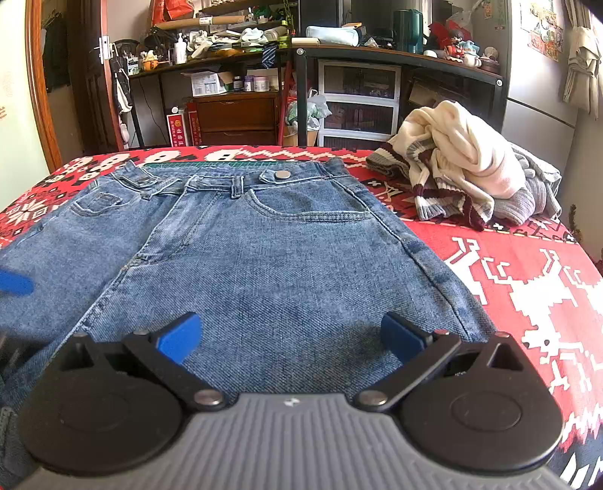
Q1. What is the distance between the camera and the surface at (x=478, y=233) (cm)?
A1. Around 23.2 cm

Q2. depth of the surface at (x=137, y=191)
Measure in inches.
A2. Around 11.8 in

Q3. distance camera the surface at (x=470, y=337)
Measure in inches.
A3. Around 5.4 in

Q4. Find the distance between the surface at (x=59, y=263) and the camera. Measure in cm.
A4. Around 20.1 cm

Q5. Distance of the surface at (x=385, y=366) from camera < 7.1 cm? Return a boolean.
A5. False

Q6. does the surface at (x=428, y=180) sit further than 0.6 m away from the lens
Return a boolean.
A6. False

